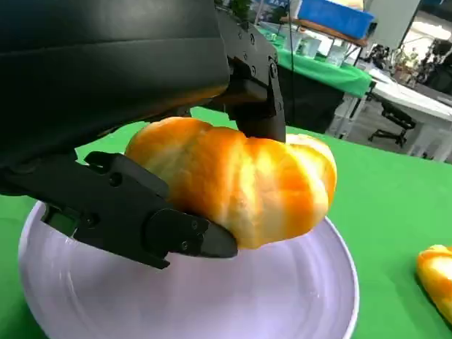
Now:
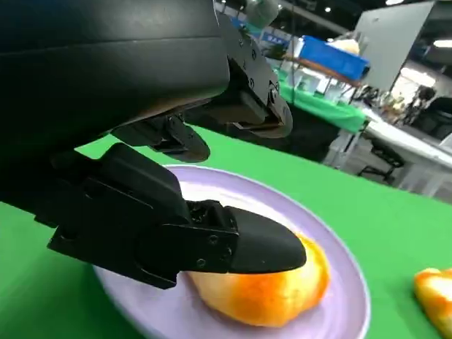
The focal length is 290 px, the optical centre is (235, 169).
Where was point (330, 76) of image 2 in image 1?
[333, 36]
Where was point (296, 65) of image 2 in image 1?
[295, 26]
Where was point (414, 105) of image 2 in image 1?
[428, 61]
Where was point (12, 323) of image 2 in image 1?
out of view
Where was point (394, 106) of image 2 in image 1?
[407, 64]
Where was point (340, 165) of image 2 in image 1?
[346, 132]
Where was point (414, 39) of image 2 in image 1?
out of view
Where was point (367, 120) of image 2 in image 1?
[374, 81]
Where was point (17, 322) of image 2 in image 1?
out of view
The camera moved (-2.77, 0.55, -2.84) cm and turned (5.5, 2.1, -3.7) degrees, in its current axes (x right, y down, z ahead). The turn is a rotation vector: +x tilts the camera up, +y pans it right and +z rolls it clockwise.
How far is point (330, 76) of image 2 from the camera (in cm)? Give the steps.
Same point in image 1: (333, 36)
Lens distortion: small
Without the rotation = (333, 36) rotated by (-5.5, -2.1, 3.7) degrees = (325, 76)
Disparity in x = 325 - 330 = -5 px, too small to triangulate
Estimated depth ≈ 99.4 cm
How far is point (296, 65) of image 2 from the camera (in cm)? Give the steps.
Same point in image 1: (295, 26)
Lens distortion: small
Without the rotation = (295, 26) rotated by (-5.5, -2.1, 3.7) degrees = (290, 64)
Disparity in x = 290 - 296 = -6 px, too small to triangulate
Estimated depth ≈ 105.0 cm
